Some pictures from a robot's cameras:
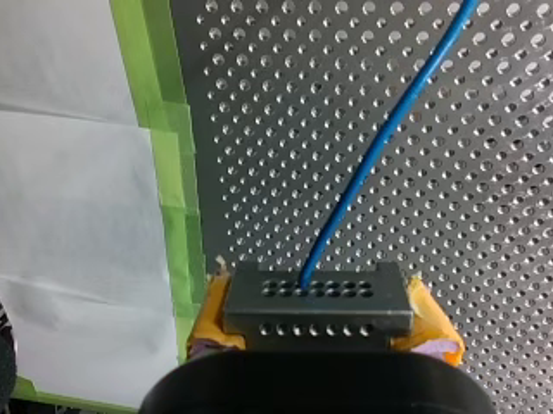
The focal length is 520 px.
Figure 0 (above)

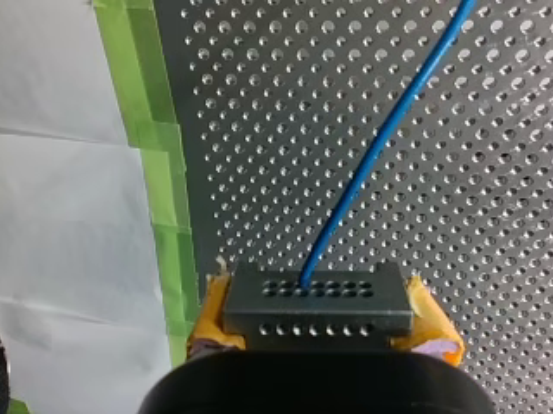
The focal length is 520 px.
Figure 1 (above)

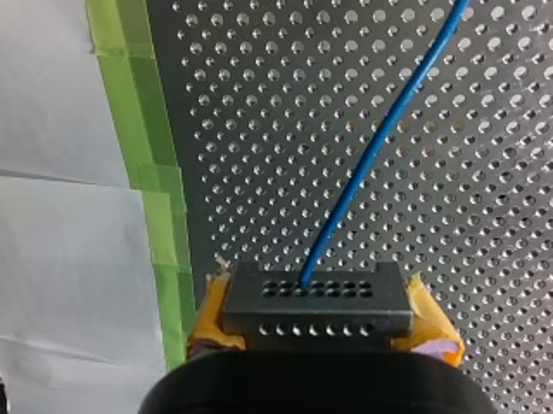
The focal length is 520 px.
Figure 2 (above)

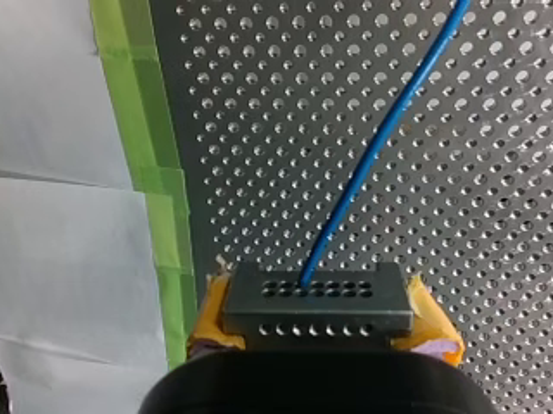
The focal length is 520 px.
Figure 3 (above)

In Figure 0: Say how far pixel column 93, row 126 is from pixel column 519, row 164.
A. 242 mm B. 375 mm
B
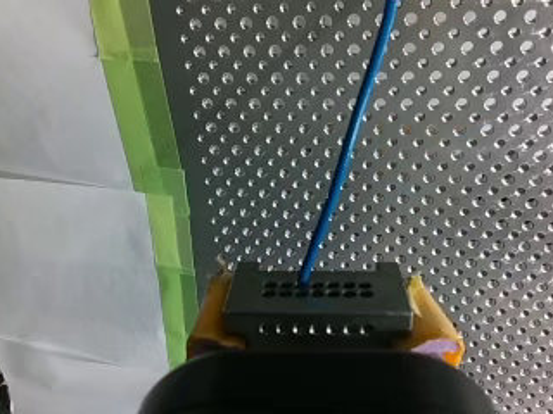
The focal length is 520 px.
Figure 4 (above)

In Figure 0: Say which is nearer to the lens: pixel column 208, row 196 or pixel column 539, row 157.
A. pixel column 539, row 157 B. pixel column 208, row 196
A
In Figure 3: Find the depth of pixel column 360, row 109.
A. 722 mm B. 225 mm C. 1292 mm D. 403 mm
D
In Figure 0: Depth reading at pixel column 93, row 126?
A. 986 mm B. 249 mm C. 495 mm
C
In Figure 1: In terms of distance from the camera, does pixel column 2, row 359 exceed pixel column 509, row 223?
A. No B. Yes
B
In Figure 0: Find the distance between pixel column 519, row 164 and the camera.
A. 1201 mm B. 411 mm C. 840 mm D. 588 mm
B
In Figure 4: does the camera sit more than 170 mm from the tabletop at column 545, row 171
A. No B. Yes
B
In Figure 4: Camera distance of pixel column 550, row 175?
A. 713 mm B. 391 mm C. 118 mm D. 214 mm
B
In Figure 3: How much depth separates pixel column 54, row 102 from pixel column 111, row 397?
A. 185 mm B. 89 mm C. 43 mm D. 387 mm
A
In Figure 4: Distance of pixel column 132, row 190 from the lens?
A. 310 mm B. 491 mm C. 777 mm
B
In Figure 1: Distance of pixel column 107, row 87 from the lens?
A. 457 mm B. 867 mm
A
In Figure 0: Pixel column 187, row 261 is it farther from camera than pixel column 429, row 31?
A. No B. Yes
B
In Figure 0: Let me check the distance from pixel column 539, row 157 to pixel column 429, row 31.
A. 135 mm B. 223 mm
A
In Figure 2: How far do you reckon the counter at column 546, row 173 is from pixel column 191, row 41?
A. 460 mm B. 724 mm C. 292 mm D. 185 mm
C
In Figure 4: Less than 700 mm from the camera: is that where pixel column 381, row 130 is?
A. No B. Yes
B
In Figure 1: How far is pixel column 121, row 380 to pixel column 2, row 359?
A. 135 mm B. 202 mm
B
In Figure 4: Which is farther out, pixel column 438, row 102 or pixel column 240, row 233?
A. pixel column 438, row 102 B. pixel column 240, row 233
B
